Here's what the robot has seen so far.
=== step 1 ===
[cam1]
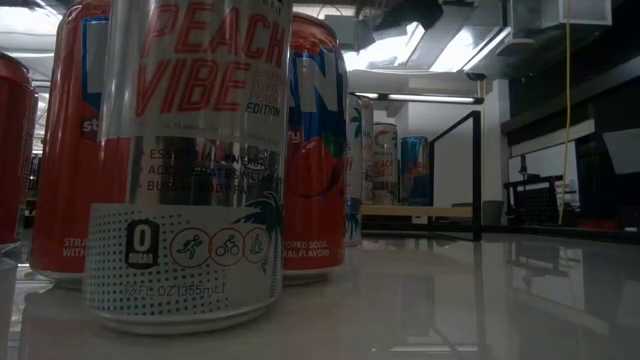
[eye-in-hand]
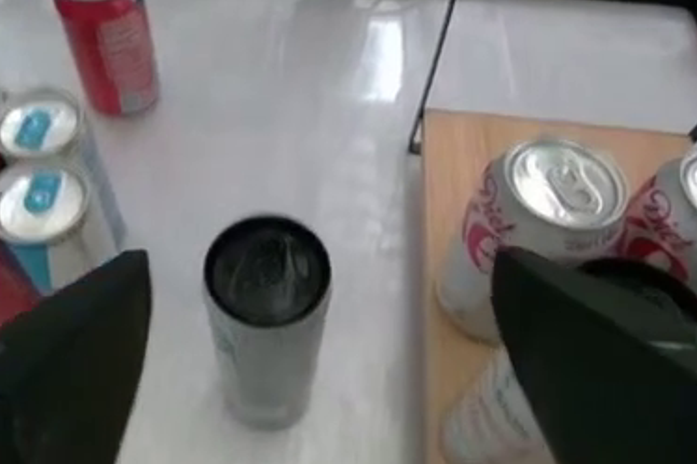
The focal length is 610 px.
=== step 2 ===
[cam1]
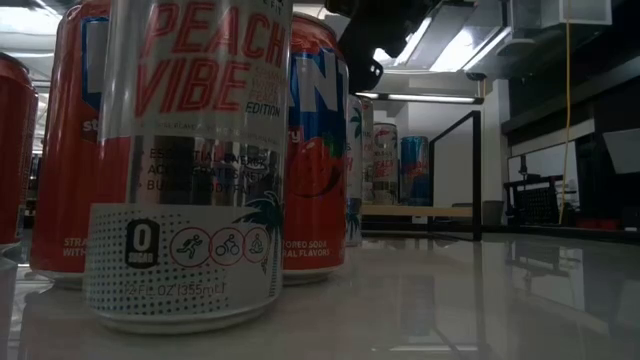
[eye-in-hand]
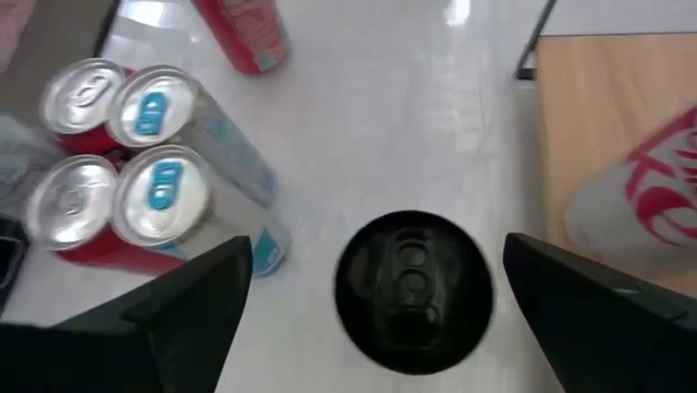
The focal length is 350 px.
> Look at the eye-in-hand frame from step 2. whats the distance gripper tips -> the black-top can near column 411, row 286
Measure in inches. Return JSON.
{"estimate_in": 0.7}
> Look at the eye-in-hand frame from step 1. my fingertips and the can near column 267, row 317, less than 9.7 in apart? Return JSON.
{"estimate": true}
